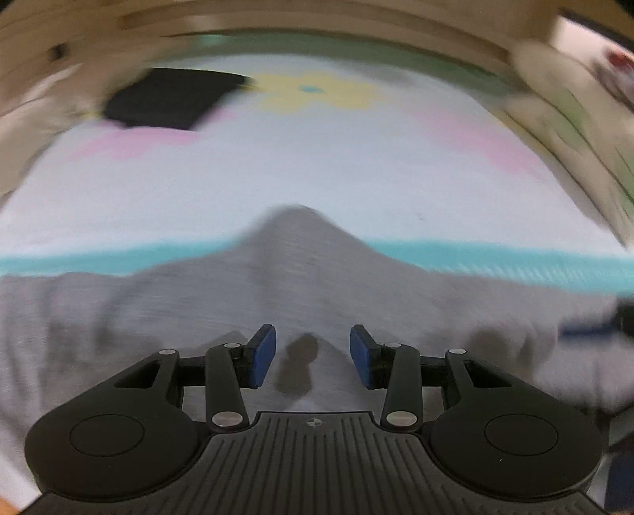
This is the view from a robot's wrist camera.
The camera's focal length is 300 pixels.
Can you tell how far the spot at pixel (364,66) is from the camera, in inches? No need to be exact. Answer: 30
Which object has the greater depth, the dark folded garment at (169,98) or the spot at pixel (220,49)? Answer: spot at pixel (220,49)
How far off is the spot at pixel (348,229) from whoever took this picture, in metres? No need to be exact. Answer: 0.31
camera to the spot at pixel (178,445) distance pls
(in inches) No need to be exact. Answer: 2
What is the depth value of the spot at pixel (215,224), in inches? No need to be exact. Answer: 12
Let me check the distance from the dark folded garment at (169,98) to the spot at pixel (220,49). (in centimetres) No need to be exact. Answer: 57
